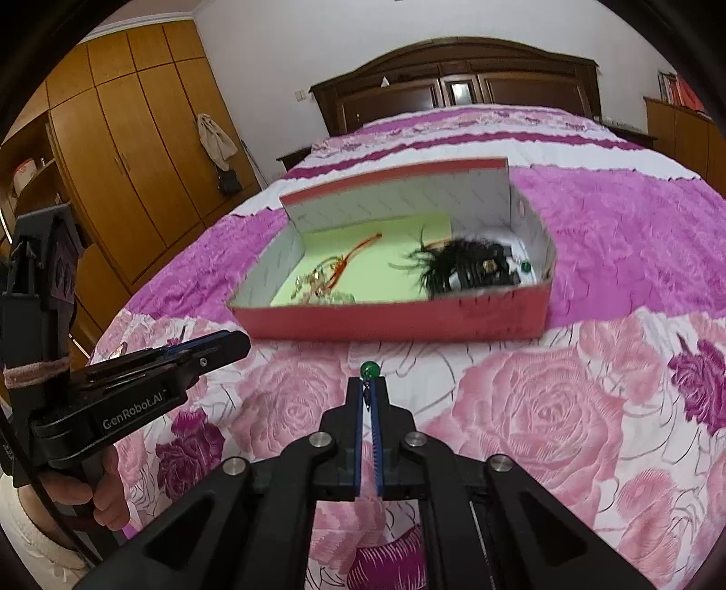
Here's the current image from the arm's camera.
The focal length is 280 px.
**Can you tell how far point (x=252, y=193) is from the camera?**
~217.8 centimetres

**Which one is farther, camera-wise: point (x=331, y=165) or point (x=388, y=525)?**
point (x=331, y=165)

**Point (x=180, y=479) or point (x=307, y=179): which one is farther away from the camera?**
point (x=307, y=179)

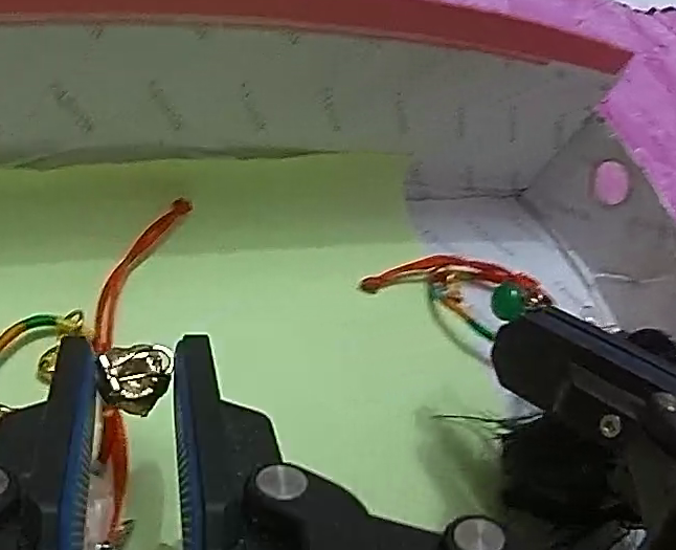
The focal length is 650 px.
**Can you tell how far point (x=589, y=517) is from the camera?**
~16.2 centimetres

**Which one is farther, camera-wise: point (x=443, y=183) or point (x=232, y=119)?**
point (x=443, y=183)

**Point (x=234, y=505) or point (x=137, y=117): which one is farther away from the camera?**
point (x=137, y=117)

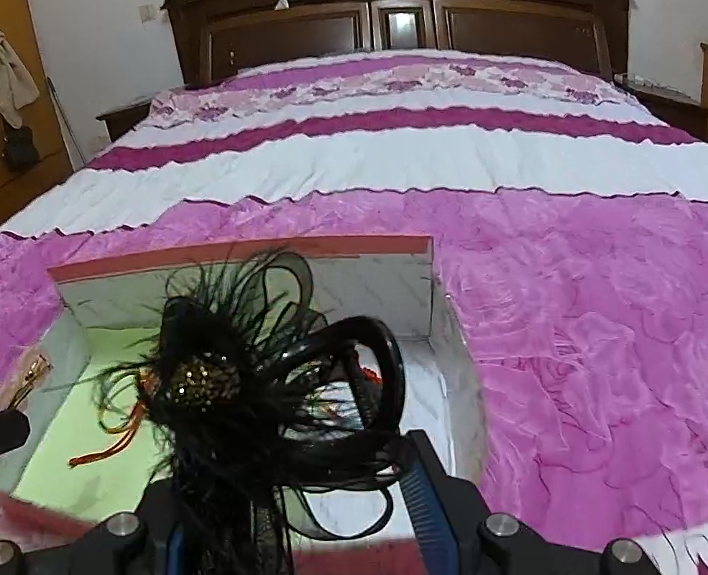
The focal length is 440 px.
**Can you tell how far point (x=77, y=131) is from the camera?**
~198.3 centimetres

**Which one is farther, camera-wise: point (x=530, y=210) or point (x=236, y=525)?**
point (x=530, y=210)

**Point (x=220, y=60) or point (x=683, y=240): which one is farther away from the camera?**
point (x=220, y=60)

